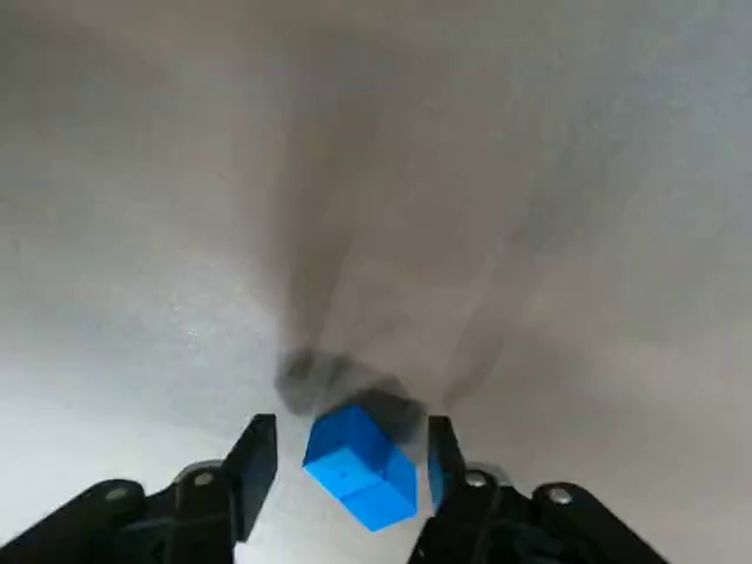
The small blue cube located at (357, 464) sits 142mm from the camera.
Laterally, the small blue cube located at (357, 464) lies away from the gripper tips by 2mm to the right.
